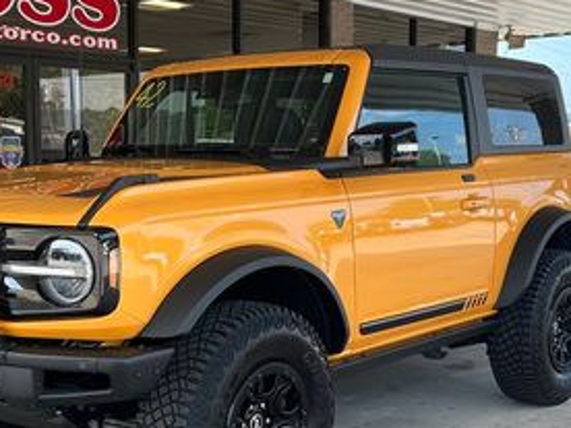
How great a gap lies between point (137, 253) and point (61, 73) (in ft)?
17.9

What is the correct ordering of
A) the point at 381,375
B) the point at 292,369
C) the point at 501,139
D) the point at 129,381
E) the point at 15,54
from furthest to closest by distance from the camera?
the point at 15,54 → the point at 381,375 → the point at 501,139 → the point at 292,369 → the point at 129,381

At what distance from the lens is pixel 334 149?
13.2 ft

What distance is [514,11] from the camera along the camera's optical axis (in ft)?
41.8

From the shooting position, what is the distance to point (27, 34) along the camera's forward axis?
7822 mm

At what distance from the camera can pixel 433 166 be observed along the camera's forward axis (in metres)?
4.54

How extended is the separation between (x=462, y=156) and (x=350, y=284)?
1.16 metres

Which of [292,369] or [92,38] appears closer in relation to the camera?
[292,369]

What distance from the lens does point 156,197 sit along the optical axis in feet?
10.6

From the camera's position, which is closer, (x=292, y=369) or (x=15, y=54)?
(x=292, y=369)

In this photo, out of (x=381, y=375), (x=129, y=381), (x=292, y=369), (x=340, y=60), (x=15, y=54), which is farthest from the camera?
(x=15, y=54)

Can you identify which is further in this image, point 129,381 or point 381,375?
point 381,375

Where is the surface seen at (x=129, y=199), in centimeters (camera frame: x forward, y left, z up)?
(313, 51, 5)

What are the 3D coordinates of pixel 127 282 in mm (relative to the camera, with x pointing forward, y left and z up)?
(3059, 507, -219)

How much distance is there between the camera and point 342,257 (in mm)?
3884

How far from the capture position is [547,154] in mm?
5454

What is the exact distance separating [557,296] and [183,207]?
263 cm

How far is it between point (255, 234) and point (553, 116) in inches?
110

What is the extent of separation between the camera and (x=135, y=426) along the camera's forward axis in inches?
131

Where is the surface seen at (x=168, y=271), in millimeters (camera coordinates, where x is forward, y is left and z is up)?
(3192, 390, -194)

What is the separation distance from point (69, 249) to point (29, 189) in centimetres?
56

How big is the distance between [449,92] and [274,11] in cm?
621

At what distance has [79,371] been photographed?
298 centimetres
